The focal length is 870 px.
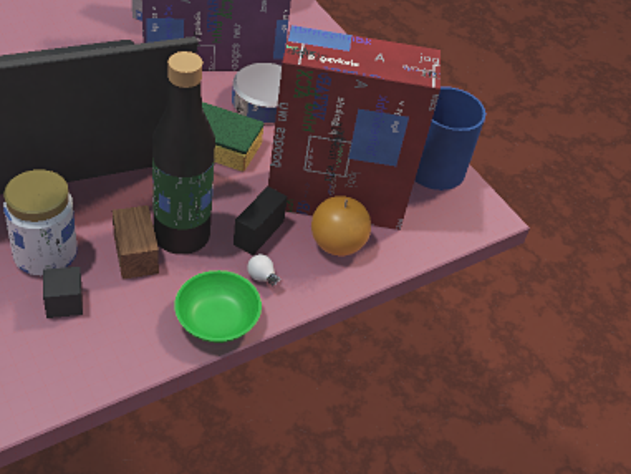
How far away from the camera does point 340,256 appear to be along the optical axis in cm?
94.2

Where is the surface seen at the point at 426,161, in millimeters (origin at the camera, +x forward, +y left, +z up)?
(1002, -129, 88)

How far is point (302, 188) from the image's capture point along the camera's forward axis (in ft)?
3.10

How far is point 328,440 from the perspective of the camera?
1.83m

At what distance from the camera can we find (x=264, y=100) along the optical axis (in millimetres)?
1044

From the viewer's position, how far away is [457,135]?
0.96 meters

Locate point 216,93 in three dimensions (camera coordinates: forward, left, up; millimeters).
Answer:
(1095, 126, 182)

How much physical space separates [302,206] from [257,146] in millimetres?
109

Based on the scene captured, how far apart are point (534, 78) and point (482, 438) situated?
1.33 metres

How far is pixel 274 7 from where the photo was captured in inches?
41.80

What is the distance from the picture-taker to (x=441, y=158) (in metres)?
0.99

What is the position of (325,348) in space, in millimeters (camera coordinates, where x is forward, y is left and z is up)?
(1980, -23, -251)

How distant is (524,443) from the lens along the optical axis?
6.179ft

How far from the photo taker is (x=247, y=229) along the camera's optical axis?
0.90 meters
